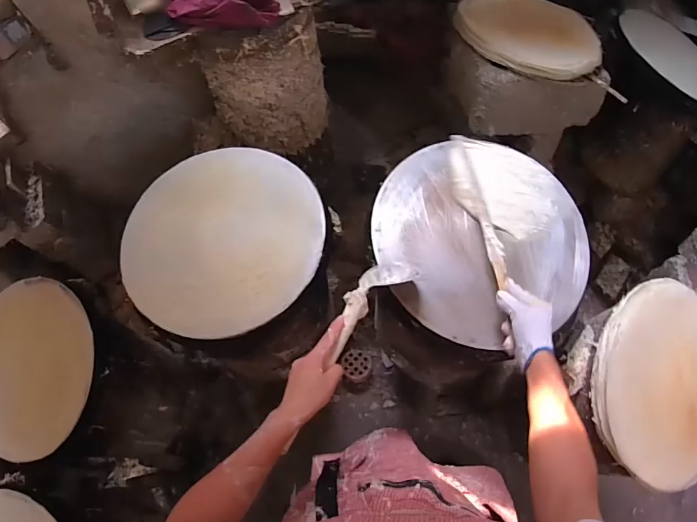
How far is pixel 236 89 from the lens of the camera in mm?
900

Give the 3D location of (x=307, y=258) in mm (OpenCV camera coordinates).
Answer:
(-70, -4, 726)

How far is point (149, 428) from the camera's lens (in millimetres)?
907

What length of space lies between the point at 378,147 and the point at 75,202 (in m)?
1.174

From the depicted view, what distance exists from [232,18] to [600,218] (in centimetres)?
134.4

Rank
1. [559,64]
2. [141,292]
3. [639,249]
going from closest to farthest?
[141,292] < [559,64] < [639,249]

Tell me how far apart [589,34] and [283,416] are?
115.5 centimetres

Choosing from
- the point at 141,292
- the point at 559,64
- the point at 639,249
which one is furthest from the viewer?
the point at 639,249

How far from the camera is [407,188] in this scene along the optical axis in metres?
0.749

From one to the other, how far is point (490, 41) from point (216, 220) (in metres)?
0.779

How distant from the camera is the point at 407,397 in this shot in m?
1.382

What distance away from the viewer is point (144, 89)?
103.3 centimetres

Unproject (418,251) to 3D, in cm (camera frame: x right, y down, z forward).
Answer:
(11.5, -1.6, 69.7)

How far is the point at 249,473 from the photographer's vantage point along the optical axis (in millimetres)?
442

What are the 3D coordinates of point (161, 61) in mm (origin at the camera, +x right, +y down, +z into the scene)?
(-479, -552, 992)

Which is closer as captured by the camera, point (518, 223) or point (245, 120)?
point (518, 223)

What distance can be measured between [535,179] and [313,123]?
0.584 metres

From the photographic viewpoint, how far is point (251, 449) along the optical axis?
457 millimetres

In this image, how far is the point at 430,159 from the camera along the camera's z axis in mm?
768

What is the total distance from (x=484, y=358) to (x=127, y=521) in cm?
82.1

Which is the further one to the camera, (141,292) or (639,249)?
(639,249)

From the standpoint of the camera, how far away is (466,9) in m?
0.975
